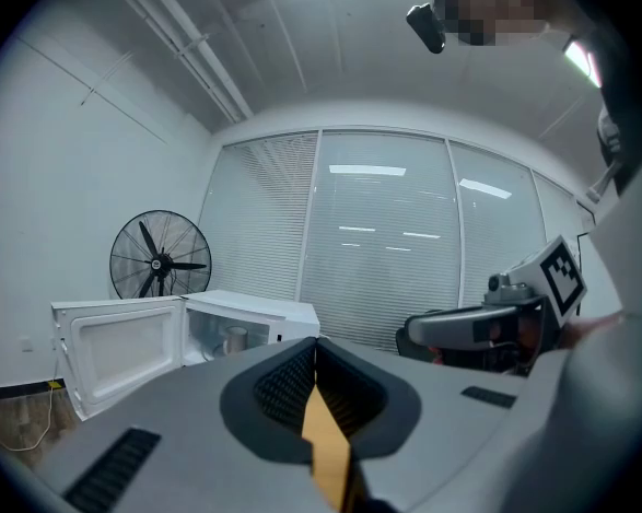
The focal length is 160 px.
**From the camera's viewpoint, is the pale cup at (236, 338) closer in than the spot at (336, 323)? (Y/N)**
Y

